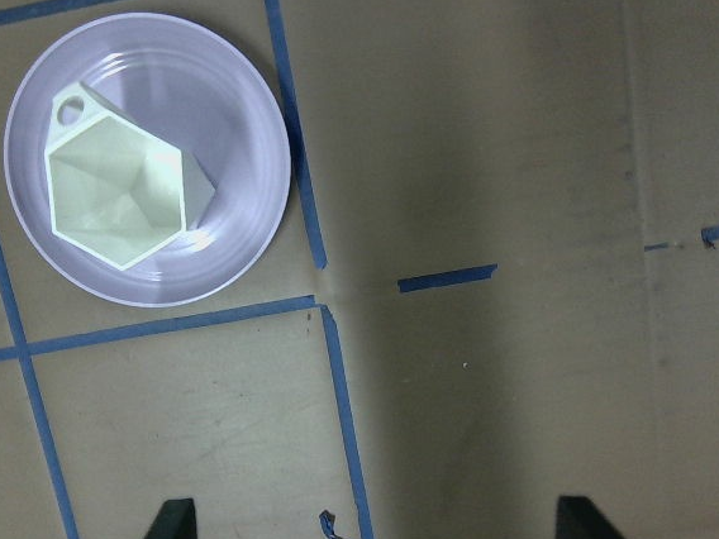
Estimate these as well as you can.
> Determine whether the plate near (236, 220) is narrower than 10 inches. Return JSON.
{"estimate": true}
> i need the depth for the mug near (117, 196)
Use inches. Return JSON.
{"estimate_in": 16.1}
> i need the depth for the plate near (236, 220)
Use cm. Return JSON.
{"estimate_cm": 42.9}
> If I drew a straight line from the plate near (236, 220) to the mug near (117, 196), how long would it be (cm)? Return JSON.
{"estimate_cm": 8.3}
